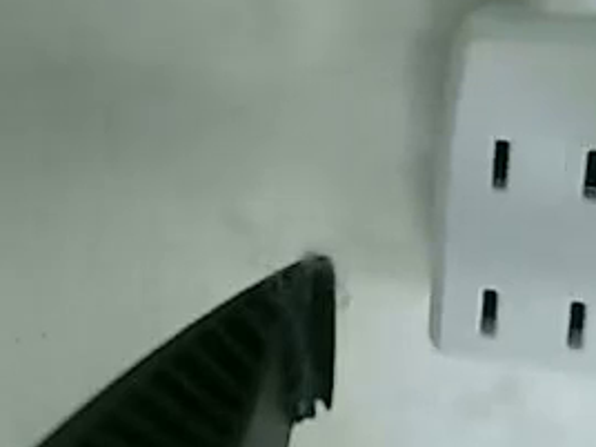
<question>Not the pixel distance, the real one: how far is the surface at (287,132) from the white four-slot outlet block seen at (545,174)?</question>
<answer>Estimated: 3.9 cm.</answer>
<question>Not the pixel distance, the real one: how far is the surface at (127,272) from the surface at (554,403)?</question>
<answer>Estimated: 7.2 cm.</answer>
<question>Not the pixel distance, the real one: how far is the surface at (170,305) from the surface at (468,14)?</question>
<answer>Estimated: 6.5 cm.</answer>
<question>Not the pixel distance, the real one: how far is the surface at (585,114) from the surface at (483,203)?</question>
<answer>Estimated: 1.8 cm.</answer>
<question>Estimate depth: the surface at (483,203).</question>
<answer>Somewhere near 13.4 cm.</answer>
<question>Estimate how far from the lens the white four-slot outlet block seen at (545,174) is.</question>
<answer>Maybe 13.1 cm.</answer>
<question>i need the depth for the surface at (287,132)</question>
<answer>Depth: 14.9 cm.</answer>
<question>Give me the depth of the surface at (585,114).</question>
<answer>Estimated at 12.7 cm.</answer>
